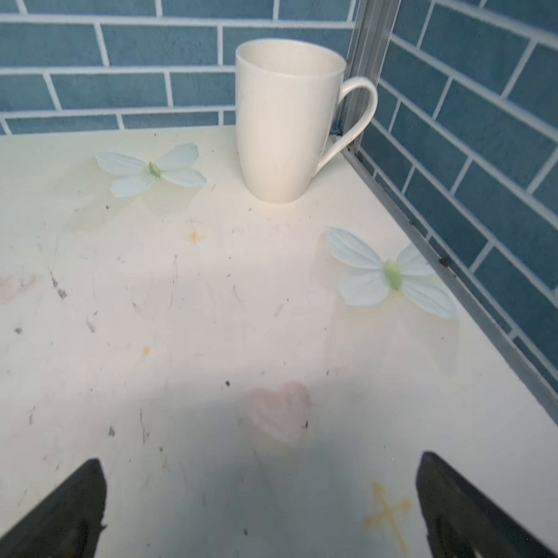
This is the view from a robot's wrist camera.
gripper lateral delta to the white mug located at x=284, y=121: right: 2.3 centimeters
Cam-frame end effector up/down to face the white mug located at x=284, y=121: up
the white mug located at x=284, y=121 along-axis offset from the fingertips: 21.2 centimeters
